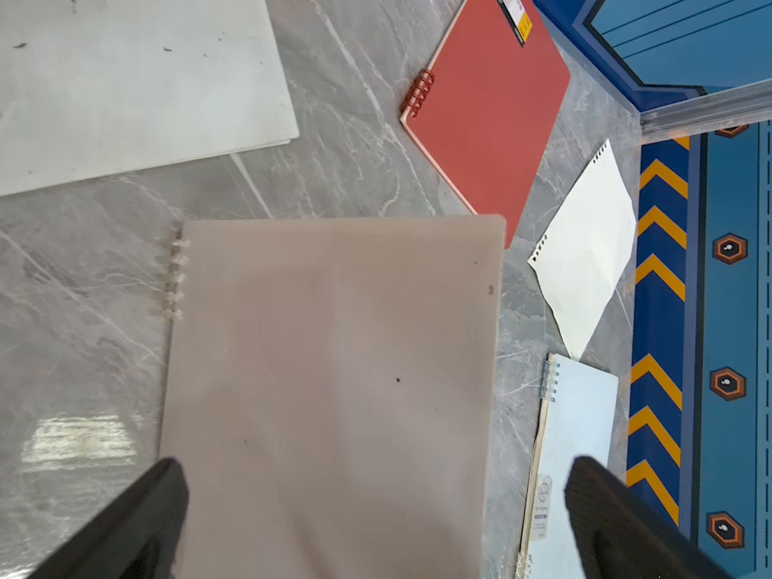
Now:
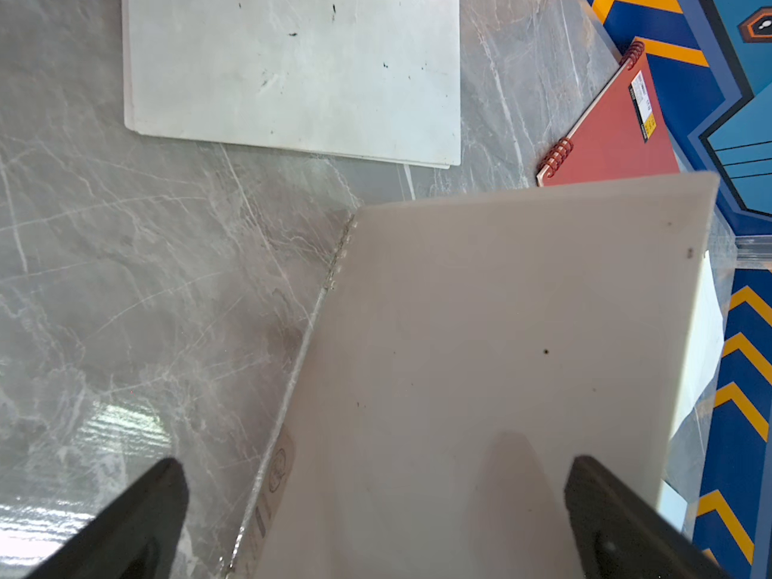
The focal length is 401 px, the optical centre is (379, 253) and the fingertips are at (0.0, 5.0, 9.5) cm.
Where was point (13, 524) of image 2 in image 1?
out of view
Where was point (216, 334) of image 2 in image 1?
[36, 409]
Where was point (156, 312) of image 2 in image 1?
out of view
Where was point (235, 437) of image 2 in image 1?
[99, 500]
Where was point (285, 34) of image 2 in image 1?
[9, 48]
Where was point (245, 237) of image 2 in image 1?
[40, 296]
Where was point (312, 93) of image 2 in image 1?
[73, 110]
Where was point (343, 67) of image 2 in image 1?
[108, 66]
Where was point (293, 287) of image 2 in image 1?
[123, 329]
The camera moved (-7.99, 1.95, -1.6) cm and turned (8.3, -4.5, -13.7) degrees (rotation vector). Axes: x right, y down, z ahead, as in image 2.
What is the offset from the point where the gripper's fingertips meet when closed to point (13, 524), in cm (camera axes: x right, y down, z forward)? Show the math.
Match in image 1: out of view, so can't triangulate
Depth by eye ~ 17.0 cm
Right of the camera ~ -15.6 cm
Down from the camera ~ 10.8 cm
Offset = (right, down, depth) - fingertips = (-15.6, 10.8, 17.0) - (0.0, 5.0, 9.5) = (-15.6, 5.8, 7.5) cm
Between the fingers? no
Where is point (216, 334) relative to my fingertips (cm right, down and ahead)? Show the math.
Match in image 1: (36, 409)
Lens distortion: small
Corrected for the turn = (36, 409) rotated by (-8.3, 4.5, 13.7) degrees = (39, 383)
Shift in x = 39 - 216 = -177 px
Pixels from centre = 39 - 379 = -340 px
Depth = (focal length * move right - pixels from centre * move ahead) / shift = (401 * (-7.99) - (-340) * (-1.6)) / (-177) = (-3203.99 - 544) / (-177) = -3747.99 / (-177) = 21.2 cm
Right of the camera ~ -8.6 cm
Down from the camera ~ 4.0 cm
Offset = (right, down, depth) - fingertips = (-8.6, 4.0, 21.2) - (0.0, 5.0, 9.5) = (-8.6, -1.0, 11.7) cm
Between the fingers? no
